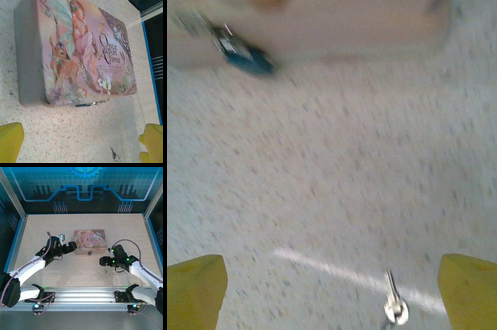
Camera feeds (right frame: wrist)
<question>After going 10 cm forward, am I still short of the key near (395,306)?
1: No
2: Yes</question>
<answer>1: No</answer>
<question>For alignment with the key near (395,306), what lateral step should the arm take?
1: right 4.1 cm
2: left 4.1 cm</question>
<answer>1: right 4.1 cm</answer>
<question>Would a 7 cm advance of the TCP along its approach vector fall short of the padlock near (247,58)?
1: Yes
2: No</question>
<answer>1: Yes</answer>
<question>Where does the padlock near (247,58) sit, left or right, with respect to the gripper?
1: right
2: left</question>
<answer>2: left</answer>
